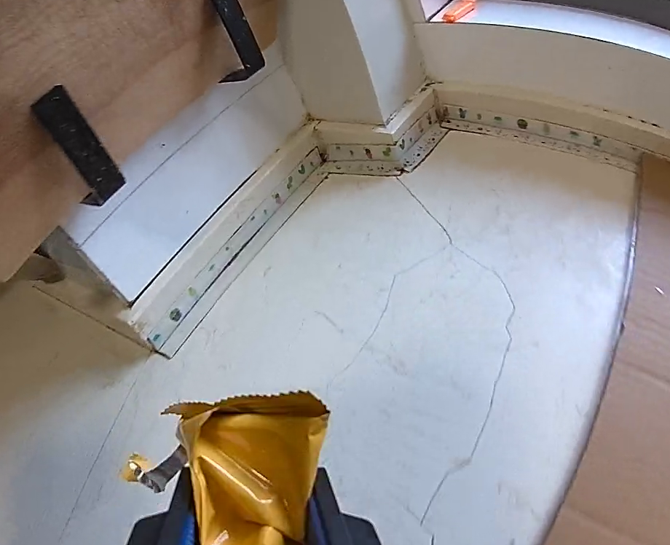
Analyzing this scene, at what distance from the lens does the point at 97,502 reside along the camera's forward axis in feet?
0.832

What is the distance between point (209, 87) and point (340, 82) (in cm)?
13.3

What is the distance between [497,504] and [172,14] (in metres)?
0.343

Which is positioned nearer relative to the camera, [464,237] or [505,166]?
[464,237]

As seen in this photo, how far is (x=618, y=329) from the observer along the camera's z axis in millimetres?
248

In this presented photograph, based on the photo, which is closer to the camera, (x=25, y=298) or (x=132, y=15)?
(x=132, y=15)

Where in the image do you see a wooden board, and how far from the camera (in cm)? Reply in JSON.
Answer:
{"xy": [17, 44], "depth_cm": 15.7}

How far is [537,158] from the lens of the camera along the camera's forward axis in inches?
15.24

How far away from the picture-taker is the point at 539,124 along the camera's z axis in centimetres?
40.1

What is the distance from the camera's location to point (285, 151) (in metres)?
0.424

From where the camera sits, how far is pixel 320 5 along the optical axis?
1.091 feet

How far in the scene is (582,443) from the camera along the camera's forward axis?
21.0 centimetres

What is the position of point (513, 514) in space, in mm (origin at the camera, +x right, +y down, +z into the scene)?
(99, 119, 195)

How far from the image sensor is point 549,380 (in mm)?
242

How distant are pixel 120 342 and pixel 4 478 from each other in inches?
6.83

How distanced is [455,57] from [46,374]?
52.1 cm

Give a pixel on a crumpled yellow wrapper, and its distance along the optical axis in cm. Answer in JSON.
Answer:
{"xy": [250, 518], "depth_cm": 8.9}

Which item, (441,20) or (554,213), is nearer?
(554,213)

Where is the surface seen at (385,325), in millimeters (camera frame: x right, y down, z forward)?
(35, 35, 300)
